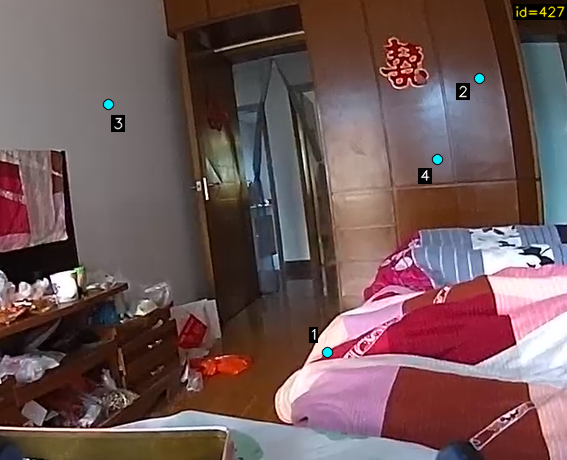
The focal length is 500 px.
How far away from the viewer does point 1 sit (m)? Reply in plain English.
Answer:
Its depth is about 0.93 metres.
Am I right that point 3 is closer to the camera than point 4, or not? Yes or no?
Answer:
yes
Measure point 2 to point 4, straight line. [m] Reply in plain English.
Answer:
It's about 0.60 metres.
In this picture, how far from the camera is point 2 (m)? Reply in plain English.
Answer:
Roughly 2.82 metres.
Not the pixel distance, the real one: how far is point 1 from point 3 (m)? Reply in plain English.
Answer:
Around 2.15 metres.
